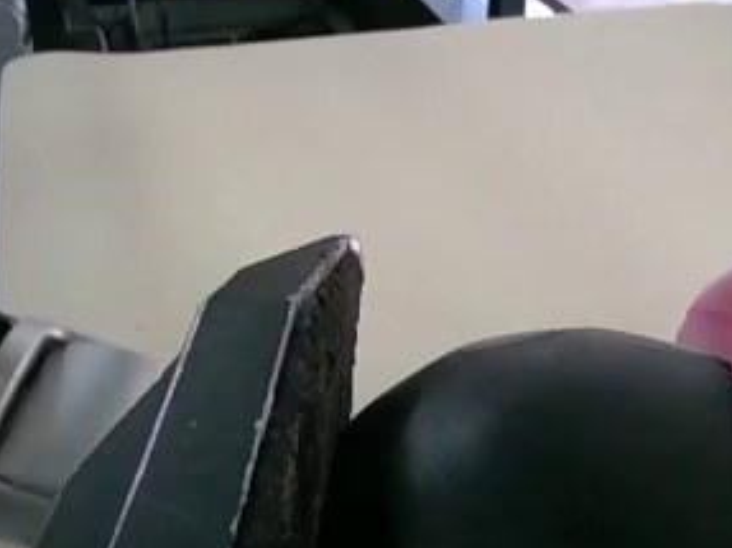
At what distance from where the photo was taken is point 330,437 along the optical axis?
8.4 cm

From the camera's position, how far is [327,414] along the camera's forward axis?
0.084 metres

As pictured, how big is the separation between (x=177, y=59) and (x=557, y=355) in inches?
28.75

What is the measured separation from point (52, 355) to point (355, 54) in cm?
51.9

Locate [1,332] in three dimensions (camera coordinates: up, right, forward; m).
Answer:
(-0.017, -0.107, 0.309)

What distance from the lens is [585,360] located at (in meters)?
0.081

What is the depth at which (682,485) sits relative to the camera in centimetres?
7.0

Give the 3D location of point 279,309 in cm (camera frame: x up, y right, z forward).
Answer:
(-0.3, -0.6, 7.7)

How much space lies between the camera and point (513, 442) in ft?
0.242

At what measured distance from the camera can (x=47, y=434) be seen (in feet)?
0.979

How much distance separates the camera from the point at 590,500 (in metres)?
0.069

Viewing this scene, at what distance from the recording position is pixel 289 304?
7.8 centimetres

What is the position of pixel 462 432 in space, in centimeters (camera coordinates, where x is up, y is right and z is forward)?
(-1.2, 0.7, 7.7)

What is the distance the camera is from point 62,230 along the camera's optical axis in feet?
1.900
